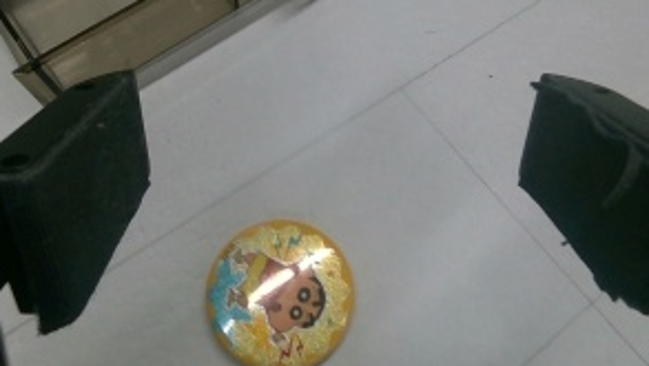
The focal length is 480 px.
Operator: For a 2.1 centimetres opening, is the round yellow badge narrow enough?
Options: No | Yes
Robot: No
